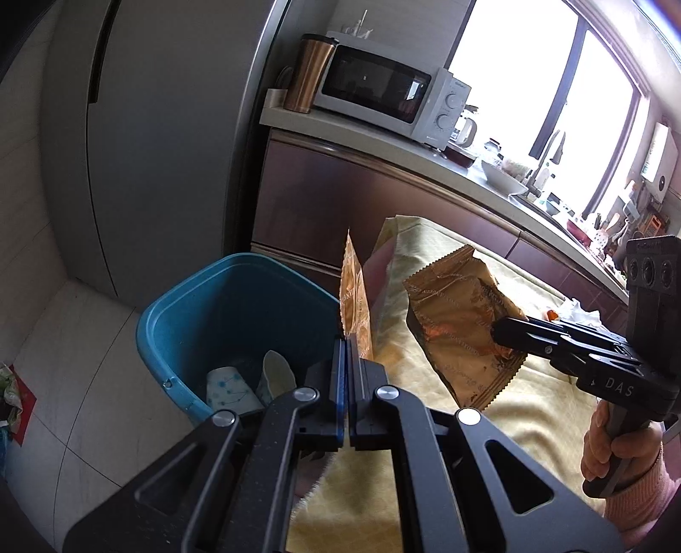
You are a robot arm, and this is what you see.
### Does the camera see point (558, 212) at a greater distance than point (390, 219)? Reply YES or NO.
YES.

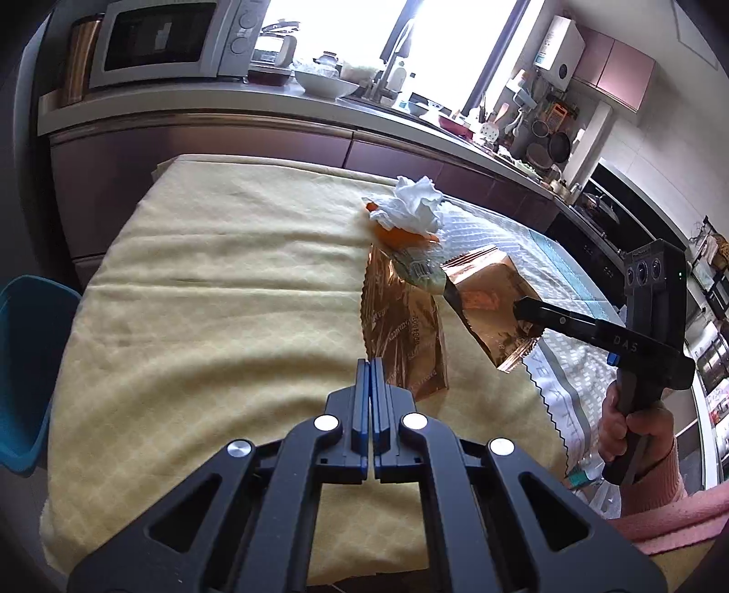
### Does the camera see point (544, 352) at a greater distance than point (375, 85)? Reply YES or NO.
NO.

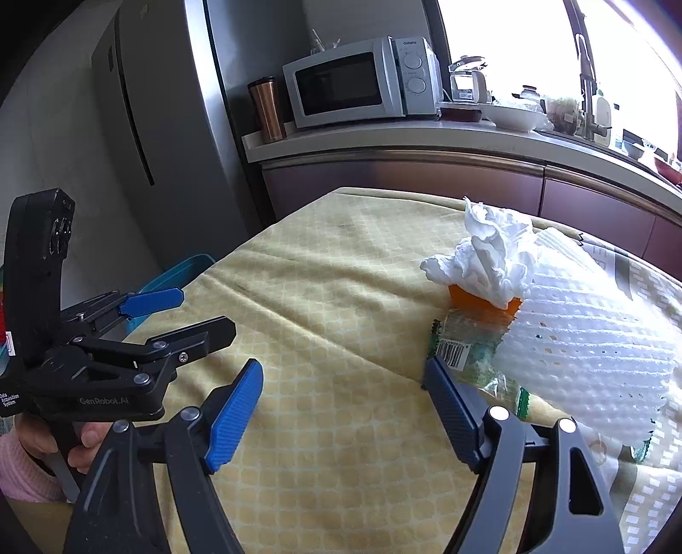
### Does the camera see point (232, 439) at a greater distance than point (318, 126)? Reply YES or NO.
NO.

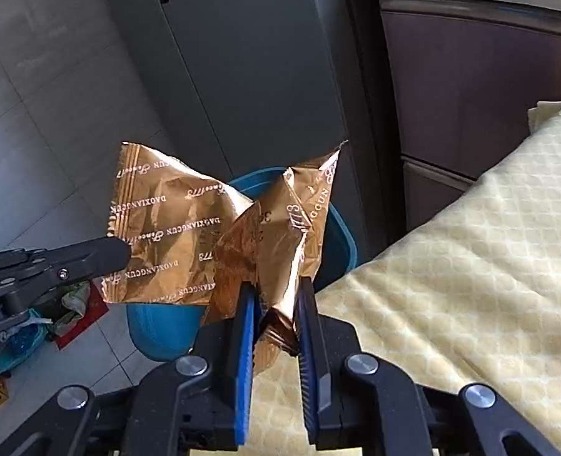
### Does the camera see point (185, 284) at a greater distance than point (114, 81)? Reply YES or NO.
NO.

